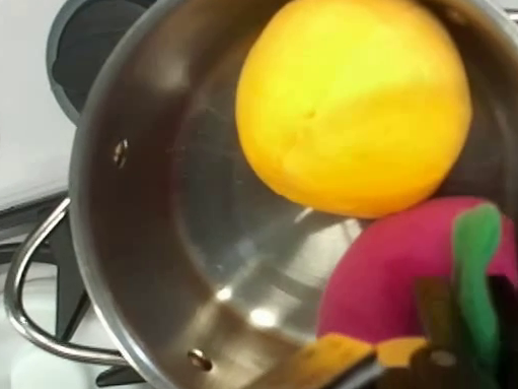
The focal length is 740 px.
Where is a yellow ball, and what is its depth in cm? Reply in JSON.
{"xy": [354, 111], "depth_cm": 17.3}
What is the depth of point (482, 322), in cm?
14.6
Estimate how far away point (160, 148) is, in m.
0.212
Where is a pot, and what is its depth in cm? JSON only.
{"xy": [210, 258], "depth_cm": 23.4}
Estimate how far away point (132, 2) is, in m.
0.243
